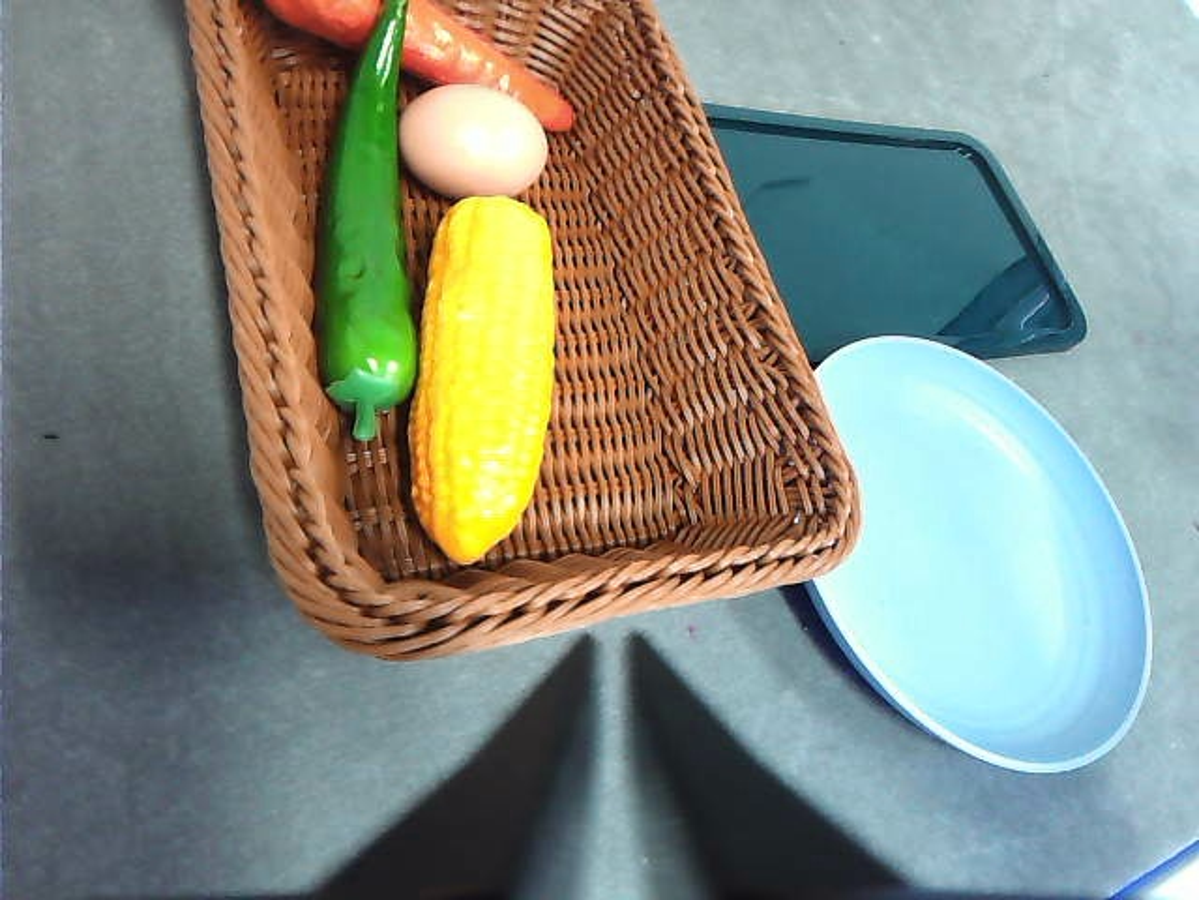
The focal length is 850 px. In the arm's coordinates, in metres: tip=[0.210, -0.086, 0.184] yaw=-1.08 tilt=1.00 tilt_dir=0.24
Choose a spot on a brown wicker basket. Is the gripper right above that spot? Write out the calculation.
Brown wicker basket: pixel (562, 589)
Spot straight below the gripper: (409, 848)
Gap right in the image ≈ 0.023 m
Gap up in the image ≈ 0.057 m
Image right, in the arm's axes = (cos(yaw), sin(yaw)) = (cos(-1.08), sin(-1.08)) = (0.471, -0.882)
Image up, in the arm's axes = (-sin(yaw), cos(yaw)) = (0.882, 0.471)
Move = gap right · image right + gap up · image up = 0.023 · (0.471, -0.882) + 0.057 · (0.882, 0.471) = (0.061, 0.007) m
New position = tip + move = (0.210, -0.086) + (0.061, 0.007) = (0.271, -0.079) m
Distance to move = √(0.061² + 0.007²) = 0.061 m
Lined up (within 0.02 m)? 0.061 ≥ 0.02, so no
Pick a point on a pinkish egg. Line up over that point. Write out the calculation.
Pinkish egg: pixel (471, 139)
Spot straight below the gripper: (409, 848)
Gap right in the image ≈ -0.021 m, ignoring height (the point only appears right of the landing spot because of the viewpoint)
Gap up in the image ≈ 0.241 m
Image right, in the arm's axes = (cos(yaw), sin(yaw)) = (cos(-1.08), sin(-1.08)) = (0.471, -0.882)
Image up, in the arm's axes = (-sin(yaw), cos(yaw)) = (0.882, 0.471)
Move = gap right · image right + gap up · image up = -0.021 · (0.471, -0.882) + 0.241 · (0.882, 0.471) = (0.203, 0.132) m
New position = tip + move = (0.210, -0.086) + (0.203, 0.132) = (0.413, 0.046) m
Distance to move = √(0.203² + 0.132²) = 0.242 m
Lined up already (within 0.02 m)? 0.242 ≥ 0.02, so no
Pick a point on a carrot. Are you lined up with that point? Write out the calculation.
Carrot: pixel (467, 57)
Spot straight below the gripper: (409, 848)
Gap right in the image ≈ -0.027 m, ignoring height (the point only appears right of the landing spot because of the viewpoint)
Gap up in the image ≈ 0.289 m
Image right, in the arm's axes = (cos(yaw), sin(yaw)) = (cos(-1.08), sin(-1.08)) = (0.471, -0.882)
Image up, in the arm's axes = (-sin(yaw), cos(yaw)) = (0.882, 0.471)
Move = gap right · image right + gap up · image up = -0.027 · (0.471, -0.882) + 0.289 · (0.882, 0.471) = (0.242, 0.160) m
New position = tip + move = (0.210, -0.086) + (0.242, 0.160) = (0.452, 0.074) m
Distance to move = √(0.242² + 0.160²) = 0.290 m
Lined up (within 0.02 m)? 0.290 ≥ 0.02, so no
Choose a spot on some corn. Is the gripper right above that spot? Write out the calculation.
Corn: pixel (482, 377)
Spot straight below the gripper: (409, 848)
Gap right in the image ≈ -0.005 m, ignoring height (the point only appears right of the landing spot because of the viewpoint)
Gap up in the image ≈ 0.130 m
Image right, in the arm's axes = (cos(yaw), sin(yaw)) = (cos(-1.08), sin(-1.08)) = (0.471, -0.882)
Image up, in the arm's axes = (-sin(yaw), cos(yaw)) = (0.882, 0.471)
Move = gap right · image right + gap up · image up = -0.005 · (0.471, -0.882) + 0.130 · (0.882, 0.471) = (0.112, 0.066) m
New position = tip + move = (0.210, -0.086) + (0.112, 0.066) = (0.322, -0.020) m
Distance to move = √(0.112² + 0.066²) = 0.130 m
Lined up (within 0.02 m)? 0.130 ≥ 0.02, so no
